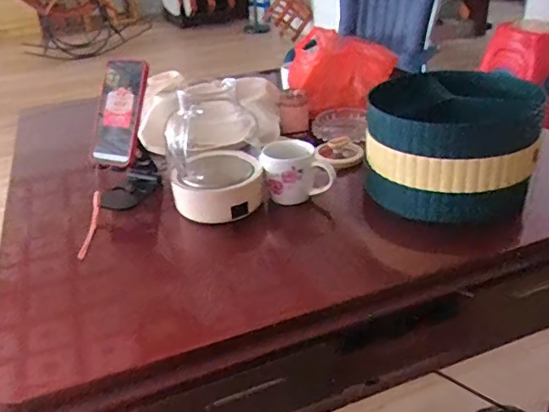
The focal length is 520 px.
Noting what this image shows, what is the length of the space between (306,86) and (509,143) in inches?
17.01

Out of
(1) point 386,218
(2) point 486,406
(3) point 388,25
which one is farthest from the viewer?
(3) point 388,25

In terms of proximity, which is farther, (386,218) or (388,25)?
(388,25)

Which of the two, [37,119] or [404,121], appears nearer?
[404,121]

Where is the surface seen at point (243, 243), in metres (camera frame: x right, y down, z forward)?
(-0.049, 0.059, 0.811)

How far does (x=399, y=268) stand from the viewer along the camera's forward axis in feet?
2.610

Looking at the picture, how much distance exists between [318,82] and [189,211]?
471 mm

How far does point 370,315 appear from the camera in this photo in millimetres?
606

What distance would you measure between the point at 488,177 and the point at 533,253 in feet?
0.370

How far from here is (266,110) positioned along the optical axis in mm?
963

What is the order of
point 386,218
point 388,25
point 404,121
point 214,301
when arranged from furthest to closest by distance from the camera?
point 388,25, point 214,301, point 386,218, point 404,121

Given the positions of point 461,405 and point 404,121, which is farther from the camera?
point 461,405

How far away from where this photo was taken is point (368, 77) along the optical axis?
1038 millimetres

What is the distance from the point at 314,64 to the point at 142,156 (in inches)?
16.34

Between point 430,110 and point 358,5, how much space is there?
1613mm

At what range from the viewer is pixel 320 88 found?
1.082 metres

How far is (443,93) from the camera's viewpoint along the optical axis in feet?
2.551

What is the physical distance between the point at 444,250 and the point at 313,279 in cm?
21.2

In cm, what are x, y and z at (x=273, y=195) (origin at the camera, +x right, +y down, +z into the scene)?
(-0.2, -1.5, 77.6)

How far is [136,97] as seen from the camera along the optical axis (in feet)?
2.519

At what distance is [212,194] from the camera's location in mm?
731

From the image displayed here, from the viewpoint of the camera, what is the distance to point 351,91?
1.053 m

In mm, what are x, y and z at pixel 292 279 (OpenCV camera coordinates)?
(30, 119, 837)
